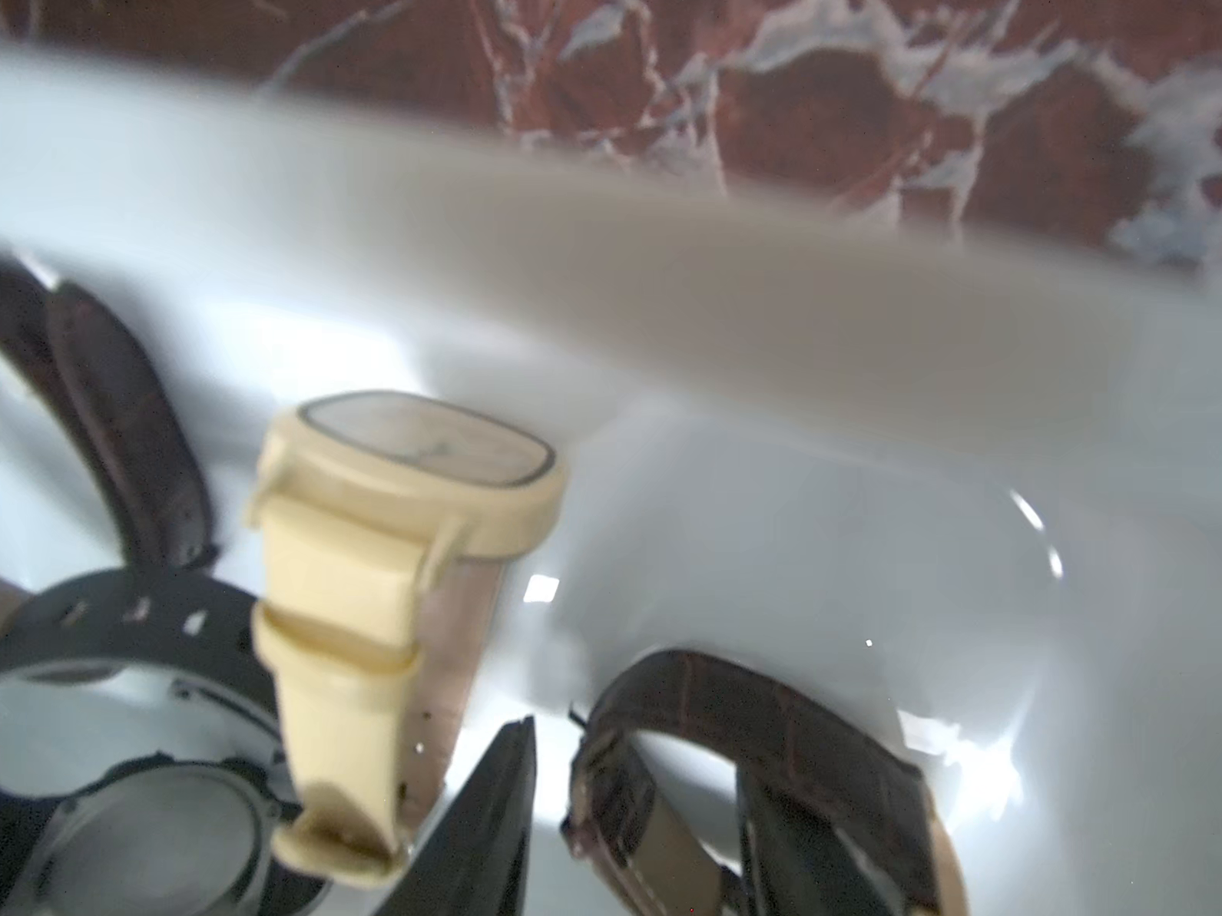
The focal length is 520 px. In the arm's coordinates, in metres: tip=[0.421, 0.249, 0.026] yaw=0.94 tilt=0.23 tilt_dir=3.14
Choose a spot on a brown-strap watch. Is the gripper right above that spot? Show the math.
Brown-strap watch: at (782, 742)
Going straight down, the gripper lands at: (630, 749)
Error right in the image ≈ 0.024 m
Error up in the image ≈ 0.014 m
Image right, in the arm's axes = (cos(yaw), sin(yaw)) = (cos(0.94), sin(0.94)) = (0.590, 0.808)
Image up, in the arm's axes = (-sin(yaw), cos(yaw)) = (-0.808, 0.590)
Move = error right × image right + error up × image up = 0.024 × (0.590, 0.808) + 0.014 × (-0.808, 0.590) = (0.003, 0.028) m
New position = tip + move = (0.421, 0.249) + (0.003, 0.028) = (0.424, 0.277) m
Distance to move = √(0.003² + 0.028²) = 0.028 m
Lined up (within 0.02 m)? 0.028 ≥ 0.02, so no
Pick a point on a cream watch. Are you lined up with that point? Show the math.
Cream watch: at (414, 510)
Going straight down, the gripper lands at: (630, 749)
Error right in the image ≈ -0.018 m
Error up in the image ≈ 0.055 m
Image right, in the arm's axes = (cos(yaw), sin(yaw)) = (cos(0.94), sin(0.94)) = (0.590, 0.808)
Image up, in the arm's axes = (-sin(yaw), cos(yaw)) = (-0.808, 0.590)
Move = error right × image right + error up × image up = -0.018 × (0.590, 0.808) + 0.055 × (-0.808, 0.590) = (-0.055, 0.018) m
New position = tip + move = (0.421, 0.249) + (-0.055, 0.018) = (0.366, 0.267) m
Distance to move = √((-0.055)² + 0.018²) = 0.058 m
Lined up (within 0.02 m)? 0.058 ≥ 0.02, so no
